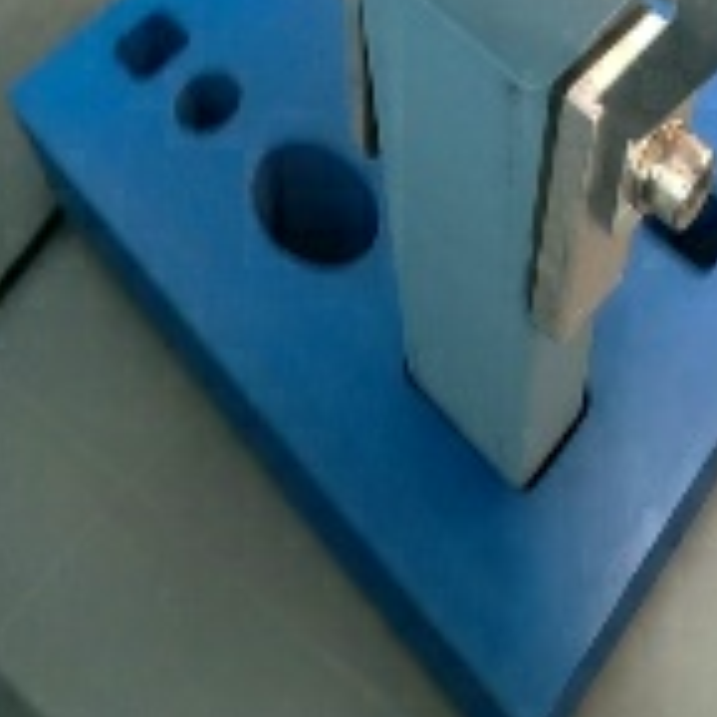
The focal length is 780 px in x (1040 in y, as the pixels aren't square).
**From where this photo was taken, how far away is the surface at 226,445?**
26.1 cm

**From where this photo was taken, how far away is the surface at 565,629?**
17.1 cm

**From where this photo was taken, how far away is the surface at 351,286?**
21.9 cm

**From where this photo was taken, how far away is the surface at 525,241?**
13.4 cm

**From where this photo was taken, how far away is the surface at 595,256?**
13.1 cm

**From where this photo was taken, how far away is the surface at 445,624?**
17.6 cm

